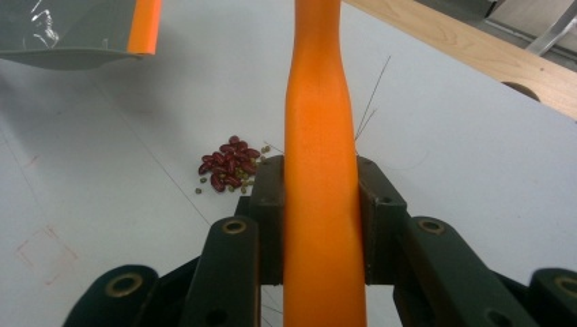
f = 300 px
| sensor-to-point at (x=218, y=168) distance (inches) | 10 |
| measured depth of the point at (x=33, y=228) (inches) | 9 |
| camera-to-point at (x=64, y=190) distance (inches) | 10 |
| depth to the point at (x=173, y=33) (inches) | 14 |
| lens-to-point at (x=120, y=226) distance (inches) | 9 |
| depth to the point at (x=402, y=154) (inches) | 10 |
